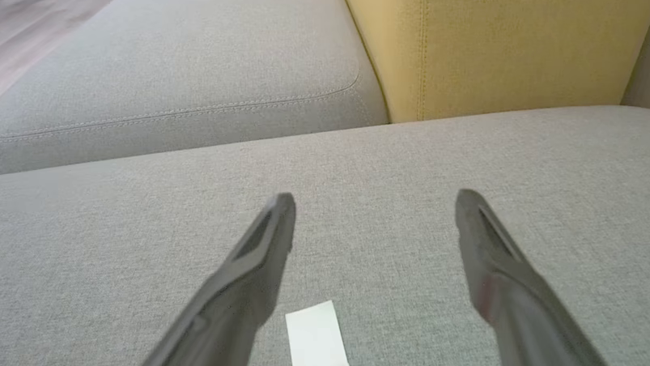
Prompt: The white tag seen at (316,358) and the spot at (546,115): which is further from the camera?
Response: the spot at (546,115)

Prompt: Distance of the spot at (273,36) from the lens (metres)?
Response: 0.621 m

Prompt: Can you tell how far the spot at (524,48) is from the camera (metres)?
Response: 0.423 m

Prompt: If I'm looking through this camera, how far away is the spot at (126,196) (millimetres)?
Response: 321 mm

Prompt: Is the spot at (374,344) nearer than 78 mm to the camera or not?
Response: no

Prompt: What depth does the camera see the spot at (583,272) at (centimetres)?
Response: 21.1 cm

